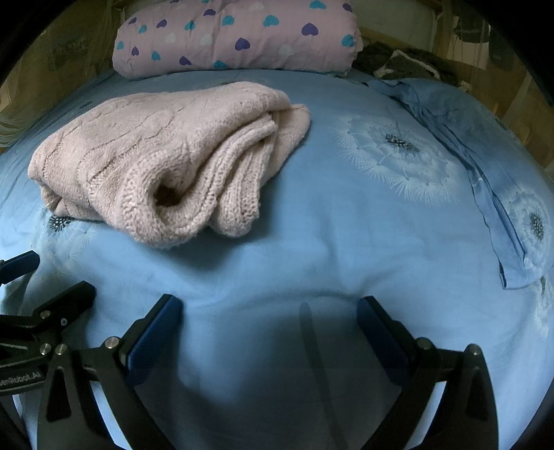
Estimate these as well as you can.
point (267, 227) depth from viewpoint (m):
0.128
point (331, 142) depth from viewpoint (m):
0.200
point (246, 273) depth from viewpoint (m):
0.110
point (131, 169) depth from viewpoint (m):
0.074
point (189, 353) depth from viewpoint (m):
0.085
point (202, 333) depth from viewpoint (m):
0.091
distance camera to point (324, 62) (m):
0.416
